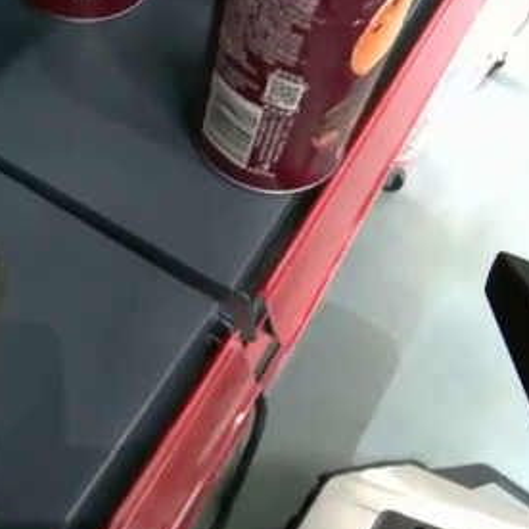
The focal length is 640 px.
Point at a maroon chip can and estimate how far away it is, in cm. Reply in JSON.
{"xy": [311, 14], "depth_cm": 18.4}
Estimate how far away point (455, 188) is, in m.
1.436
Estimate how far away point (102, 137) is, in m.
0.268
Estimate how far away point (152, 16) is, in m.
0.302
